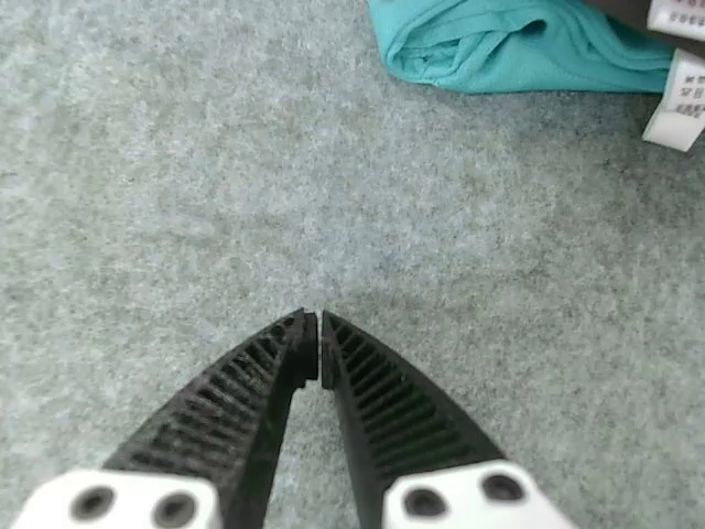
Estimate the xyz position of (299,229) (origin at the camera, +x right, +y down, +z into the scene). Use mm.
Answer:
(-13, -8, 137)

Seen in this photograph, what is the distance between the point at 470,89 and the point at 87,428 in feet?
0.441

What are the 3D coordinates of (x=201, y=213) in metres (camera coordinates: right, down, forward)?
(-0.040, -0.013, 0.137)

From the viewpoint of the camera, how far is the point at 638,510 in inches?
5.22

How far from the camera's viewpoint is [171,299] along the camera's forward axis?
0.442ft

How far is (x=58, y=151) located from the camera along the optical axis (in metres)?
0.137

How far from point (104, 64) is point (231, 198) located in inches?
2.03

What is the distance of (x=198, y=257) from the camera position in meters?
0.136

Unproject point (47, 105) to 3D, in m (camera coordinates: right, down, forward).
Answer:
(-0.082, -0.042, 0.137)

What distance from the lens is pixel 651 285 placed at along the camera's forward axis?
138 millimetres

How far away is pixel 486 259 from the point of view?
0.138m

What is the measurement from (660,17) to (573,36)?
0.034 metres

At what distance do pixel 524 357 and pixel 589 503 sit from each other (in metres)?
0.041

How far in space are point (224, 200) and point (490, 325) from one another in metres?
0.080

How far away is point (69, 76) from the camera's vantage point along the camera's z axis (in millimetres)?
138

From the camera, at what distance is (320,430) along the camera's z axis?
0.134m

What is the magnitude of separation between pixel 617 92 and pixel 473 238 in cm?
5.9

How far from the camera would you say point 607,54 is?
0.401 ft
